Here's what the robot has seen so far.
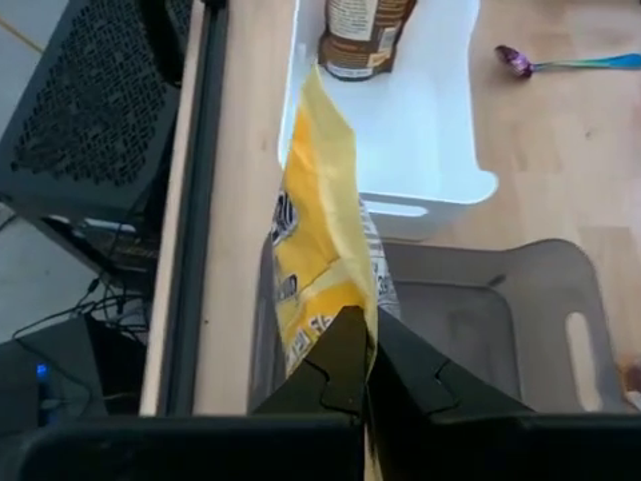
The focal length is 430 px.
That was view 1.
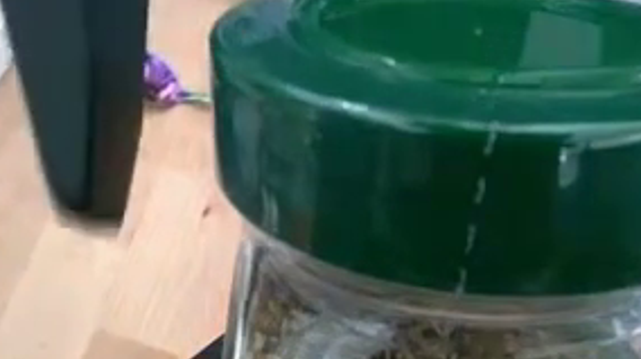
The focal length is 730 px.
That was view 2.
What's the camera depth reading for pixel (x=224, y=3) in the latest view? Pixel (x=224, y=3) in the latest view appears at a camera distance of 535 millimetres.
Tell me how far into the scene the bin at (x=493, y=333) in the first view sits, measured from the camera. The range from the camera to the bin at (x=493, y=333) in the first view is 317 millimetres.
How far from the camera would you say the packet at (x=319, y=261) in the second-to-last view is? Measured from the camera, the packet at (x=319, y=261) in the second-to-last view is 103 millimetres away.
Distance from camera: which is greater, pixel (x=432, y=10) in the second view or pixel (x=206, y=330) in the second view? Comparing how far pixel (x=432, y=10) in the second view and pixel (x=206, y=330) in the second view are from the camera, the farther is pixel (x=206, y=330) in the second view.
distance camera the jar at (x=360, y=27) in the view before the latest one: The depth of the jar at (x=360, y=27) in the view before the latest one is 336 millimetres.
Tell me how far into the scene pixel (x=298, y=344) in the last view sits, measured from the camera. From the lens, pixel (x=298, y=344) in the last view is about 57 millimetres away.
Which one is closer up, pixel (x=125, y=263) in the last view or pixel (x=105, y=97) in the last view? From the camera's viewpoint, the closer of pixel (x=125, y=263) in the last view and pixel (x=105, y=97) in the last view is pixel (x=105, y=97) in the last view.
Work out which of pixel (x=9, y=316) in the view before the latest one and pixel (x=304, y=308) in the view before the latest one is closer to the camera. In the comparison between pixel (x=9, y=316) in the view before the latest one and pixel (x=304, y=308) in the view before the latest one, the closer to the camera is pixel (x=304, y=308) in the view before the latest one.
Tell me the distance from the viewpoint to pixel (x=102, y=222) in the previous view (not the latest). The photo places pixel (x=102, y=222) in the previous view (not the latest) at a depth of 676 millimetres.
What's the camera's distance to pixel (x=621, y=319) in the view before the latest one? In camera coordinates, pixel (x=621, y=319) in the view before the latest one has a depth of 331 millimetres.
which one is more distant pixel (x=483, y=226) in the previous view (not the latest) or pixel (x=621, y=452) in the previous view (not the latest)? Out of pixel (x=483, y=226) in the previous view (not the latest) and pixel (x=621, y=452) in the previous view (not the latest), the one further from the camera is pixel (x=483, y=226) in the previous view (not the latest).
